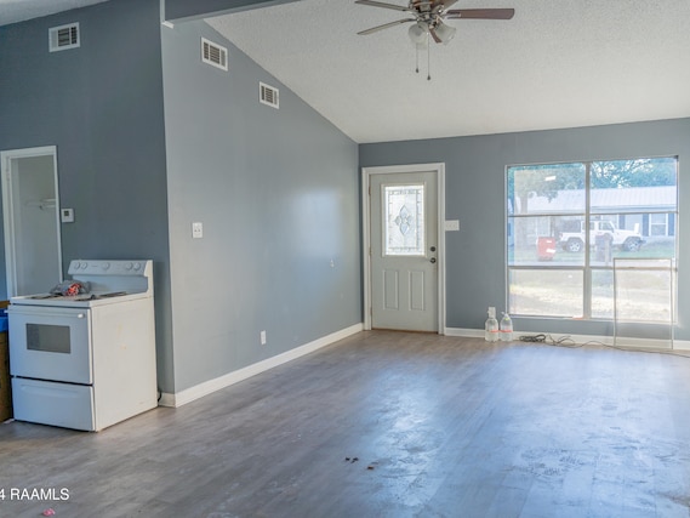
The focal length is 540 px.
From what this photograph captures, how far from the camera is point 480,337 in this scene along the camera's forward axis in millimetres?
6643

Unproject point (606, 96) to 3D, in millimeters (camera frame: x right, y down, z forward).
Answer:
(2579, -1600, 5335)

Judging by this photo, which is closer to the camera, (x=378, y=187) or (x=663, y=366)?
(x=663, y=366)

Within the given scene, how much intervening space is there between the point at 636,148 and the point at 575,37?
2149 millimetres

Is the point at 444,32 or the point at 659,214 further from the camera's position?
the point at 659,214

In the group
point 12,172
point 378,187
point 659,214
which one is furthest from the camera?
point 378,187

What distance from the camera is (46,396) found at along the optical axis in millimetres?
3778

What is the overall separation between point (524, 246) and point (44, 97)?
17.0 ft

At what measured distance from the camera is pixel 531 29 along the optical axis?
14.1 ft

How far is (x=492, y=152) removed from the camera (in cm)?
654

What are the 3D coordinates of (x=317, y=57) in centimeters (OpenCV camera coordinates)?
(-25, -184, 496)

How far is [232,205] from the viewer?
4.74 metres

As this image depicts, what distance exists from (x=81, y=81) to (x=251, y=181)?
5.14ft

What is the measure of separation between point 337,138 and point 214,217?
103 inches

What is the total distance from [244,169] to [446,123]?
2.66 metres

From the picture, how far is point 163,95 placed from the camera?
160 inches

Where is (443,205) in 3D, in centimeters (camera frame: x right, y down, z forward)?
(123, -67, 680)

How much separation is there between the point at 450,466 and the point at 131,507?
5.40 feet

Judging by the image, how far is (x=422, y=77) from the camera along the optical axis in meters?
5.26

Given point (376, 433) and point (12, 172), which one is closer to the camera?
point (376, 433)

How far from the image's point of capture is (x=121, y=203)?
4.27 m

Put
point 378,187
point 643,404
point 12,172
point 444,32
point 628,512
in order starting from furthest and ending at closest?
1. point 378,187
2. point 12,172
3. point 643,404
4. point 444,32
5. point 628,512

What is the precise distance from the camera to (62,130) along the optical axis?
4.50 m
